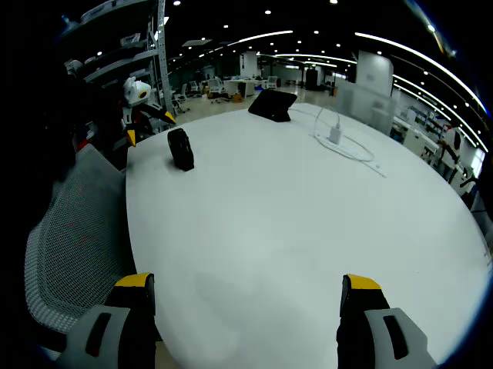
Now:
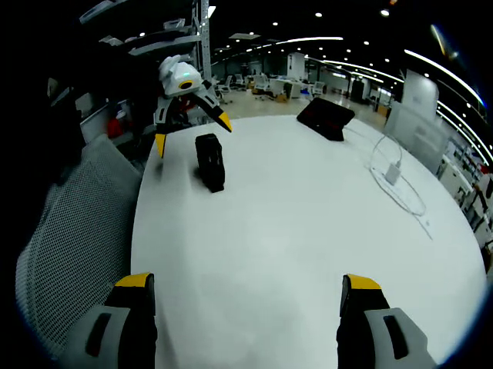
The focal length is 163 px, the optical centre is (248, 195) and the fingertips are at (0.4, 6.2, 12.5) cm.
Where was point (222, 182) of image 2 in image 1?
[192, 163]
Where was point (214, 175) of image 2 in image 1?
[185, 158]
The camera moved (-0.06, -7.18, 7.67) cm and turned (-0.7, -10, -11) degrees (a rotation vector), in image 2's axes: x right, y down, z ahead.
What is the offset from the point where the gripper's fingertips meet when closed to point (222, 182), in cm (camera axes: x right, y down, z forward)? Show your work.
In image 1: (192, 163)
Lens distortion: too large to triangulate
Depth by eye ≈ 29.8 cm
Right of the camera = (x - centre x) * depth / focal length = (222 - 248) * 29.8 / 163 = -4.8 cm
Down from the camera = (y - centre y) * depth / focal length = (182 - 195) * 29.8 / 163 = -2.4 cm
Offset = (right, down, depth) - fingertips = (-4.8, -2.4, 29.8) - (0.4, 6.2, 12.5) = (-5.2, -8.6, 17.3) cm
If I closed now, would that point be between the fingertips? no
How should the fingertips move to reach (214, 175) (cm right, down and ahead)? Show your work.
In image 1: (185, 158)
Lens distortion: too large to triangulate
Depth by eye ≈ 29.2 cm
Right of the camera = (x - centre x) * depth / focal length = (214 - 248) * 29.2 / 163 = -6.1 cm
Down from the camera = (y - centre y) * depth / focal length = (175 - 195) * 29.2 / 163 = -3.6 cm
Offset = (right, down, depth) - fingertips = (-6.1, -3.6, 29.2) - (0.4, 6.2, 12.5) = (-6.5, -9.8, 16.7) cm
If I closed now, would that point be between the fingertips? no
